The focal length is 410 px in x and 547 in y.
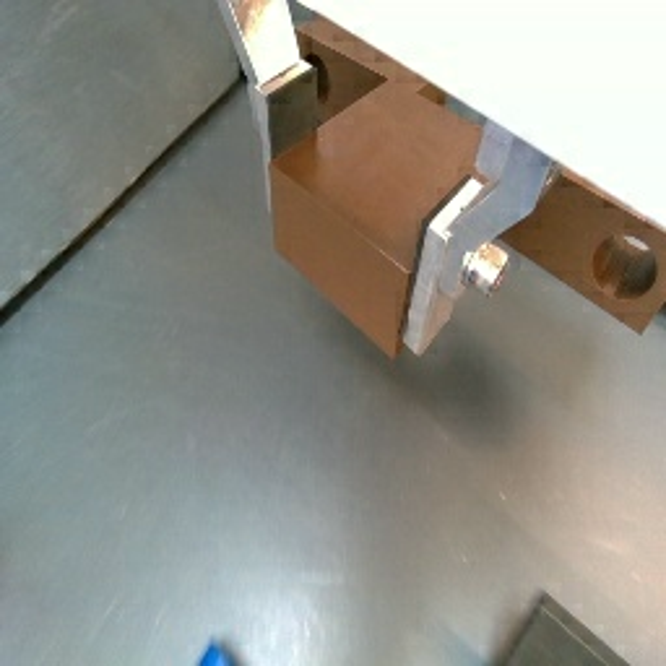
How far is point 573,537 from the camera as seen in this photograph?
171mm

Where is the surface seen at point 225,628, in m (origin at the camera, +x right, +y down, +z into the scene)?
(-0.040, 0.088, 0.163)

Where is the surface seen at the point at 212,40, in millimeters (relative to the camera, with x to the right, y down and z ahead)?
(-83, -162, 296)

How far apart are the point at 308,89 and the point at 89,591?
0.18 meters

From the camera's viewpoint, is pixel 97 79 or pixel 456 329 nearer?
pixel 456 329

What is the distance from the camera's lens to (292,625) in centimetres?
16.2

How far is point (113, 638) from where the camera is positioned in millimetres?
163

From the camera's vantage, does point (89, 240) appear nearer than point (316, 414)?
No

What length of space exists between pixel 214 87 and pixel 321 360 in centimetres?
18.8

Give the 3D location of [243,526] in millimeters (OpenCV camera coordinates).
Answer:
(-36, 63, 179)

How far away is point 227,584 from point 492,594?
0.358ft

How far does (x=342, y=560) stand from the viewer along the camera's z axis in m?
0.17

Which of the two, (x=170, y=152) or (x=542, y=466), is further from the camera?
(x=170, y=152)

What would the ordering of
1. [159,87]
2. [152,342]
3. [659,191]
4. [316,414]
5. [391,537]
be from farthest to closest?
1. [159,87]
2. [152,342]
3. [316,414]
4. [391,537]
5. [659,191]

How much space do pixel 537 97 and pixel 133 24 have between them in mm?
284

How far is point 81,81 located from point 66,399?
0.15 m

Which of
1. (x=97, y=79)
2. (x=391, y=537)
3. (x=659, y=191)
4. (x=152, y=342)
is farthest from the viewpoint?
(x=97, y=79)

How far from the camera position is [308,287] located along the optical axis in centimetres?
23.3

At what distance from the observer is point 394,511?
7.06 inches

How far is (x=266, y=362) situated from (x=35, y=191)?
15.8 cm

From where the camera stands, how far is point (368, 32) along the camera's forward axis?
0.268ft

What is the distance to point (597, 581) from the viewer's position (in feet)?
0.54

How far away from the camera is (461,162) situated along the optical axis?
0.15 metres
